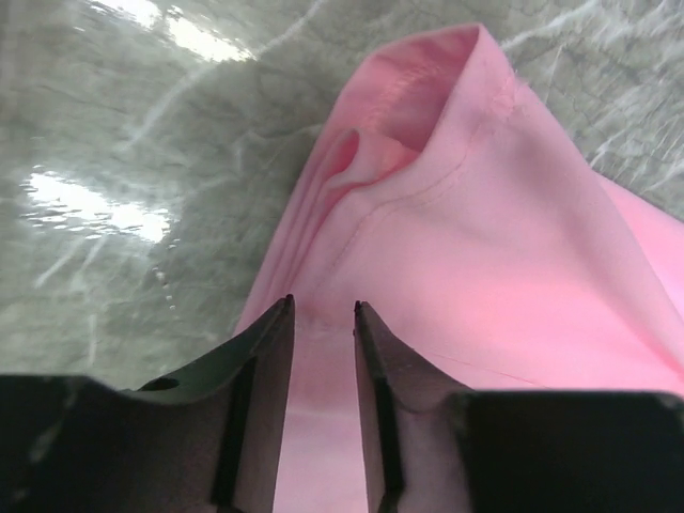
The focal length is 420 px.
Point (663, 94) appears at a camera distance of 172 millimetres.
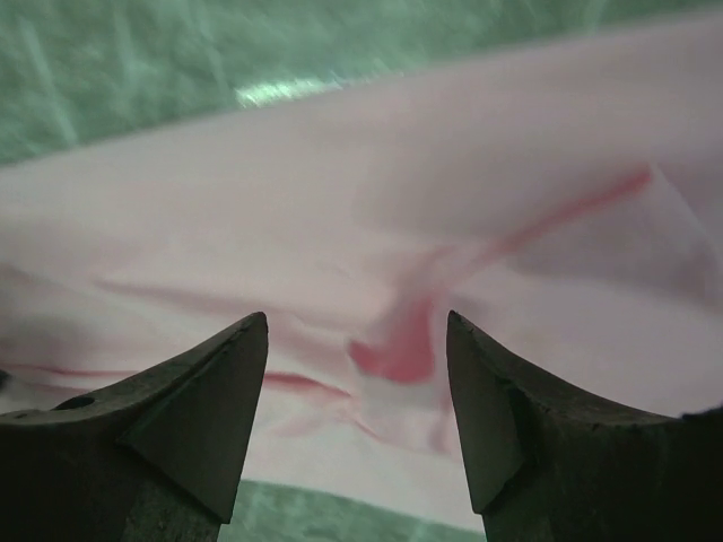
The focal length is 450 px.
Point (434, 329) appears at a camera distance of 208 millimetres.
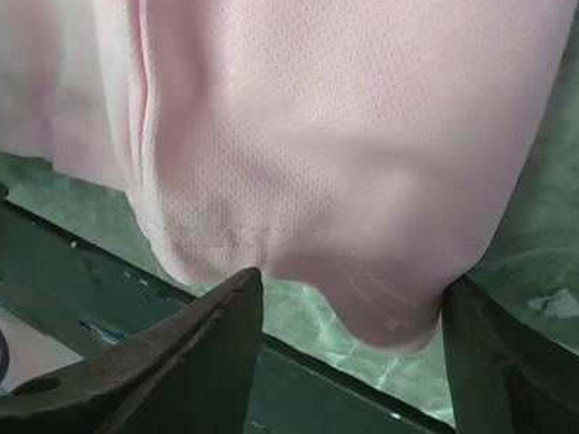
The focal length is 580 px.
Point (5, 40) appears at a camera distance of 200 millimetres.
